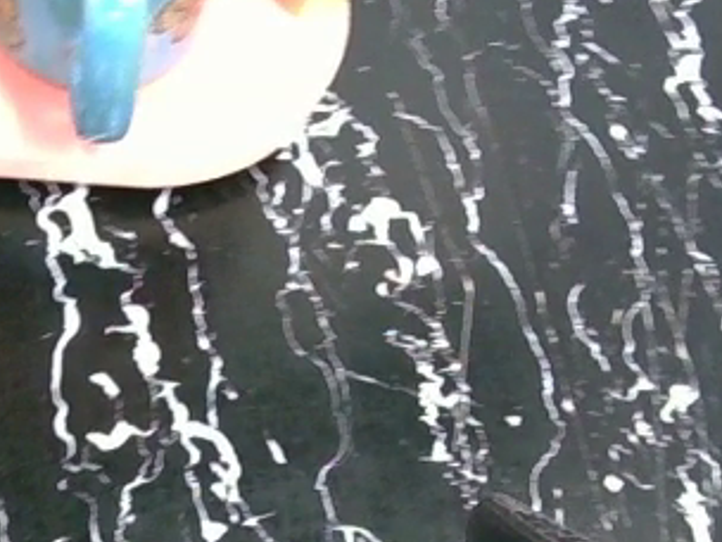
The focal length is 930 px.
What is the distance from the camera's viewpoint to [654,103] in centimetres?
49.0

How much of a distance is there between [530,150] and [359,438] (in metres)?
0.17

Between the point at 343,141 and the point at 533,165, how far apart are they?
91 millimetres

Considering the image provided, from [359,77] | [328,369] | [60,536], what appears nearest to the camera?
[60,536]

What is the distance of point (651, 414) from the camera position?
41.2 centimetres

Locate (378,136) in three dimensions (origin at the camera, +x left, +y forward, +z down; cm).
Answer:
(-0.6, 42.5, -5.8)

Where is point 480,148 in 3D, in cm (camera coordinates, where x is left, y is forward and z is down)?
(-5.2, 44.1, -5.4)

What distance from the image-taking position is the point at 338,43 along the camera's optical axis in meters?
0.40

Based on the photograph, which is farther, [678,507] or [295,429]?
[678,507]

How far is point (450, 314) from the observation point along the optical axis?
1.307 ft

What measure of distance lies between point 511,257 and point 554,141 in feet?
0.23

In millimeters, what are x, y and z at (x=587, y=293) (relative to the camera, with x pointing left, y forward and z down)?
(-97, 427, 11)

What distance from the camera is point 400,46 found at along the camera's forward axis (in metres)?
0.45

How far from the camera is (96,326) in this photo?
34.2 cm

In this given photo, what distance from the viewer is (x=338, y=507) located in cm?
34.5

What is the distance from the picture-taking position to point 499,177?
17.24 inches

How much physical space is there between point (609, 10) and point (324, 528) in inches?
12.20

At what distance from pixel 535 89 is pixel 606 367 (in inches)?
5.46

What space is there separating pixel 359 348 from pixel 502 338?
0.06m

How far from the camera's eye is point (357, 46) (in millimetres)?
442

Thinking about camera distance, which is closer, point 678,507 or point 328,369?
point 328,369

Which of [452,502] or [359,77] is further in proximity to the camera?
[359,77]

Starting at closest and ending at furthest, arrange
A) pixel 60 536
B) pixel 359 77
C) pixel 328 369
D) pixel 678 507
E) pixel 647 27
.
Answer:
1. pixel 60 536
2. pixel 328 369
3. pixel 678 507
4. pixel 359 77
5. pixel 647 27
